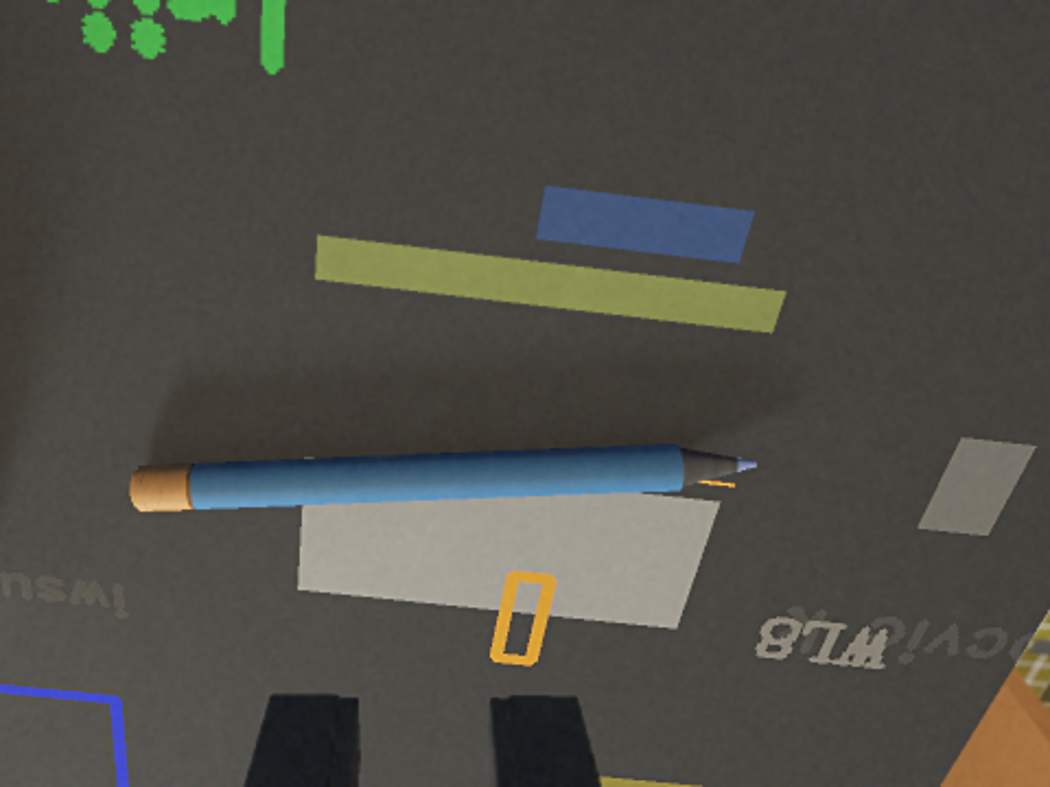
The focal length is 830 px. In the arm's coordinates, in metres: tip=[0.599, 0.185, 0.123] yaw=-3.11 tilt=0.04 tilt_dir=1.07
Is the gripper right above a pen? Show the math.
Pen: pixel (427, 477)
Spot straight below the gripper: (433, 431)
Offset right in the image ≈ -0.001 m
Offset up in the image ≈ -0.006 m
Image right, in the arm's axes = (cos(yaw), sin(yaw)) = (cos(-3.11), sin(-3.11)) = (-1.000, -0.032)
Image up, in the arm's axes = (-sin(yaw), cos(yaw)) = (0.032, -1.000)
Move = offset right × image right + offset up × image up = -0.001 × (-1.000, -0.032) + (-0.006) × (0.032, -1.000) = (0.001, 0.006) m
Target = tip + move = (0.599, 0.185) + (0.001, 0.006) = (0.600, 0.191) m
Distance to move = √(0.001² + 0.006²) = 0.006 m
Lined up (within 0.02 m)? 0.006 < 0.02, so yes
